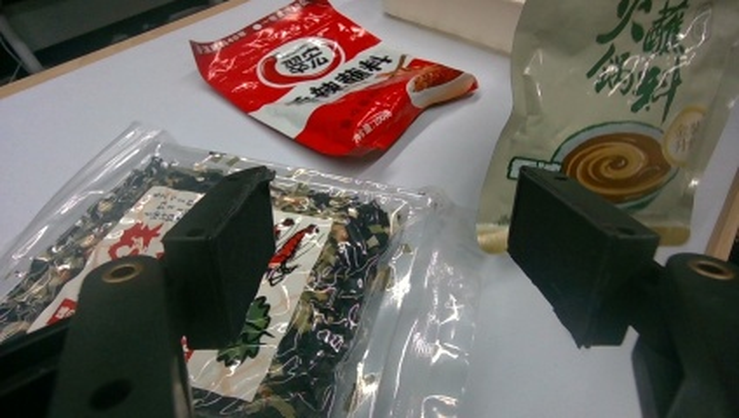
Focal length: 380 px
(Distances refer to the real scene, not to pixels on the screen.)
Q: Calculate the distance from the spot at pixel <311, 267> to the spot at pixel <705, 209>. Roughly is fine.
A: 24 cm.
Q: Please tell me the depth of the spot at pixel <75, 65> as seen from the camera. Roughly is fine.
A: 40 cm.
Q: Tell me by how much the spot at pixel <705, 209> is farther from the camera than the spot at pixel <356, 370>. Roughly is fine.
A: 6 cm.
